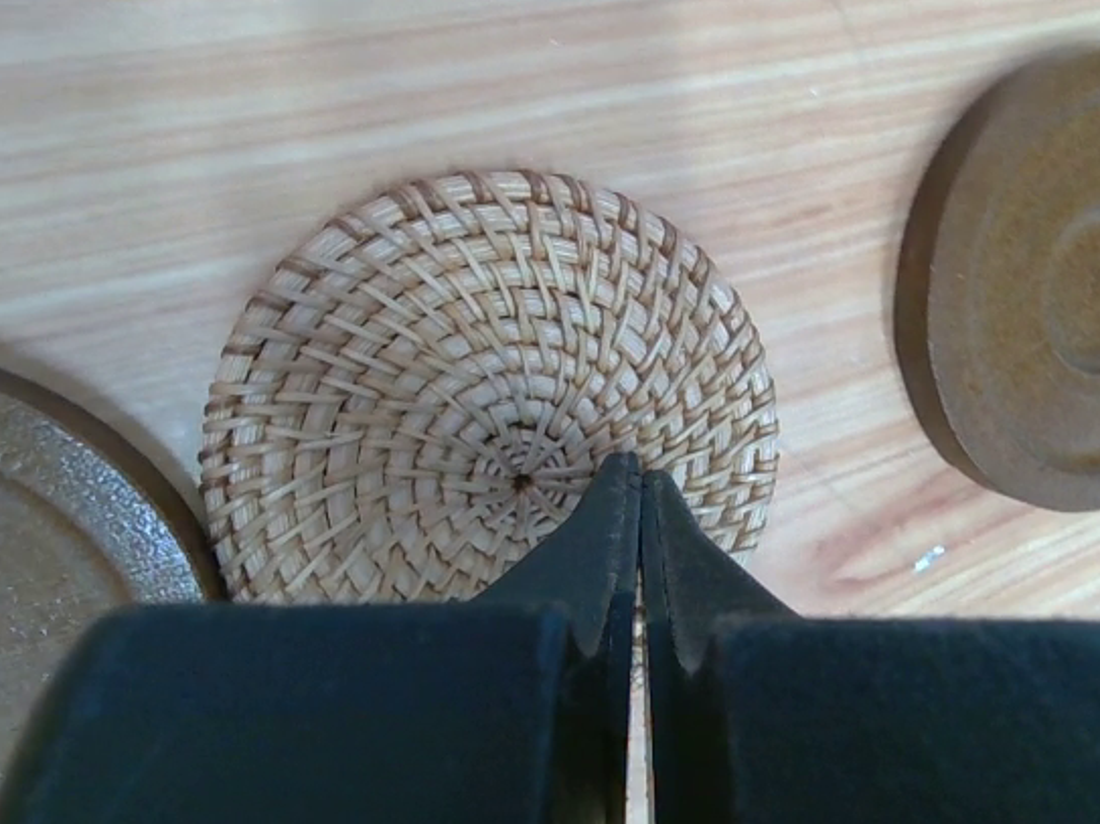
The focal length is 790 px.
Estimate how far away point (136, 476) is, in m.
0.12
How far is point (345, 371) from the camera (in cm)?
12.9
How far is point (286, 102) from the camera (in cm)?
12.7
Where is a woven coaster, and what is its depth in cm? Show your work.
Location: (434, 373)
Opposite edges: (205, 428), (756, 337)
Size in pixels = sqrt((756 - 205)^2 + (428 - 337)^2) = 558 px
Real size: about 10.0 cm
Distance = focal length * real size / size in pixels = 790 * 10.0 / 558 = 14.2 cm
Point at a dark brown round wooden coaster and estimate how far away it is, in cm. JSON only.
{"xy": [1086, 248], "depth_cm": 18.8}
